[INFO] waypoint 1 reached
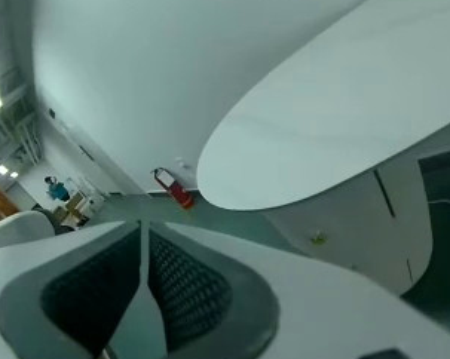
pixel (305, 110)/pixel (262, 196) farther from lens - pixel (305, 110)
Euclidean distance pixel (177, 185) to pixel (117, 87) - 1.04 m
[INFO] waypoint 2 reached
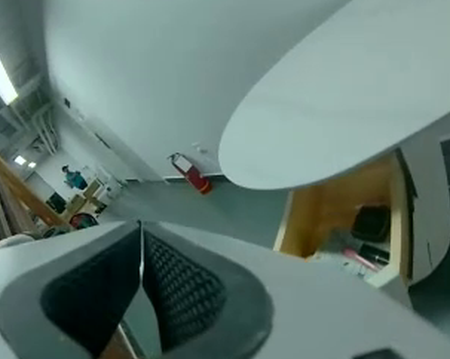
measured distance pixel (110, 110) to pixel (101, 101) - 0.14 m
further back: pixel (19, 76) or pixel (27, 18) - pixel (19, 76)
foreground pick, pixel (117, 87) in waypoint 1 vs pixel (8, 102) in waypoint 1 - pixel (117, 87) in waypoint 1
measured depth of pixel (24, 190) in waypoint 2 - 1.90 m
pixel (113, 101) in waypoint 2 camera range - 1.90 m
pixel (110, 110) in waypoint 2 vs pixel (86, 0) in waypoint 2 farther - pixel (110, 110) in waypoint 2
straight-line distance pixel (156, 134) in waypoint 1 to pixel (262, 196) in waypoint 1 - 1.45 m
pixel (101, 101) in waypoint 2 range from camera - 2.03 m
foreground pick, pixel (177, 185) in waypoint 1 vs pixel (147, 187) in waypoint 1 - pixel (177, 185) in waypoint 1
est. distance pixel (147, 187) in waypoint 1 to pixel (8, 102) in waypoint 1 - 2.44 m
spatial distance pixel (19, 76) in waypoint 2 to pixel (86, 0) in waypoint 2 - 2.45 m
